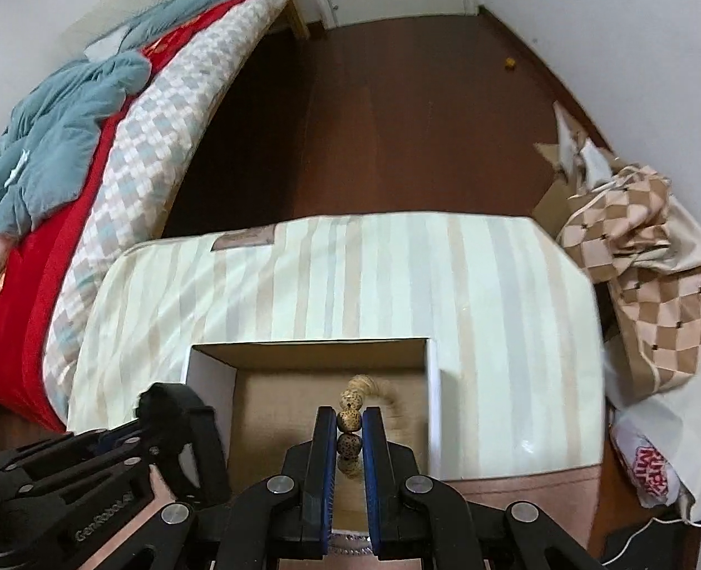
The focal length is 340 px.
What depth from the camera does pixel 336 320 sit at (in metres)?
0.297

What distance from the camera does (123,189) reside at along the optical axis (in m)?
0.479

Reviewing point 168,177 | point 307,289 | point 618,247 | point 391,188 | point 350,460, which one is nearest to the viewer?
point 350,460

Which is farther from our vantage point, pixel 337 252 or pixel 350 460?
pixel 337 252

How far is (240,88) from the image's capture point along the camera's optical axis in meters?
1.476

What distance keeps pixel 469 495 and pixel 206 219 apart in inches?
42.29

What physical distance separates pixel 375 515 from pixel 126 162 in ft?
2.200

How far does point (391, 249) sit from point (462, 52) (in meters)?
1.518

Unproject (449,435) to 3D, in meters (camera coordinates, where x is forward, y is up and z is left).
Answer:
(0.232, -0.111, -0.076)

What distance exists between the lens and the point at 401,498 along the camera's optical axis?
70 millimetres

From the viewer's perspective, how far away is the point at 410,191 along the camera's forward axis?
922mm

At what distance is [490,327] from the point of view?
26.1cm

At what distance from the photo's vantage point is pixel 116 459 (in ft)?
0.355

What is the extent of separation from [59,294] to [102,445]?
39.6 centimetres

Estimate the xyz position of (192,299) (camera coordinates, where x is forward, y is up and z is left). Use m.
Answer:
(0.337, -0.012, 0.167)

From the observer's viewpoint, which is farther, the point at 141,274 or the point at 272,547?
the point at 141,274

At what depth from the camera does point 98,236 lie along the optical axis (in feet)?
1.418
